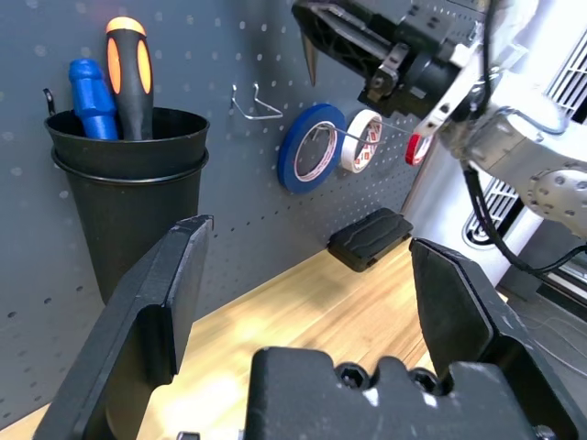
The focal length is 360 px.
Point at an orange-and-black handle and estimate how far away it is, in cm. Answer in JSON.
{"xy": [129, 74], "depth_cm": 21.3}
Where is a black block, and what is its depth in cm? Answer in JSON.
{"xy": [371, 236], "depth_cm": 66.0}
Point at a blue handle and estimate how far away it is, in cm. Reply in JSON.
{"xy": [91, 97], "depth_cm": 20.8}
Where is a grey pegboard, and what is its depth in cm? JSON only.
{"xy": [230, 45], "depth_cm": 29.3}
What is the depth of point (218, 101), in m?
0.311
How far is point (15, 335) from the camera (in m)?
0.273
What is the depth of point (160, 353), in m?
0.085
